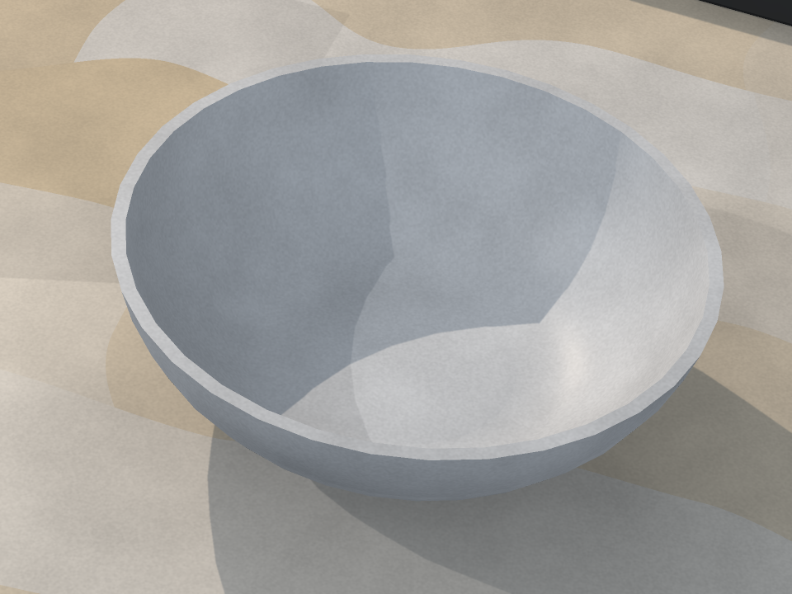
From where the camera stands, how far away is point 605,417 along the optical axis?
0.40 metres

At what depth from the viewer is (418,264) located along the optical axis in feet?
1.58

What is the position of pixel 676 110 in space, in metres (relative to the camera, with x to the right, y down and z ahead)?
(0.073, -0.049, 0.542)

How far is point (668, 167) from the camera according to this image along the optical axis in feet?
1.50

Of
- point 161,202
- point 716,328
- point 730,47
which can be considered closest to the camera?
point 161,202

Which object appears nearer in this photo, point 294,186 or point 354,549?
point 354,549

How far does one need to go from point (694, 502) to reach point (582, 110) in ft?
0.31

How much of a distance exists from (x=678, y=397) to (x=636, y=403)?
0.06 meters

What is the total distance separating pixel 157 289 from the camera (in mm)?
440

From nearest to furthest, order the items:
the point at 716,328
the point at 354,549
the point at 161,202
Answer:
the point at 354,549
the point at 161,202
the point at 716,328

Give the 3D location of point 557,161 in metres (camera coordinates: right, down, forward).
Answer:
(0.037, -0.031, 0.477)

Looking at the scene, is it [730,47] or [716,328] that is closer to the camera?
[716,328]

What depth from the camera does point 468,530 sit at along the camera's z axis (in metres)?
0.43

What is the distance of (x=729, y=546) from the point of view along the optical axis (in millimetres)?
431

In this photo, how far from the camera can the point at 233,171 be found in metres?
0.47

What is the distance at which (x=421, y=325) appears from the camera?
467 mm

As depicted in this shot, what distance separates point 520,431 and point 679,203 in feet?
0.20

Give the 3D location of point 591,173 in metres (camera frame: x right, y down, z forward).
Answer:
(0.044, -0.028, 0.473)

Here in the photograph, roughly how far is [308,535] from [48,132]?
0.468 ft

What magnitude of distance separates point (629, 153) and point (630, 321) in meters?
0.04

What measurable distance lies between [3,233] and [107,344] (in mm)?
44

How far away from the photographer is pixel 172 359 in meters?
0.40
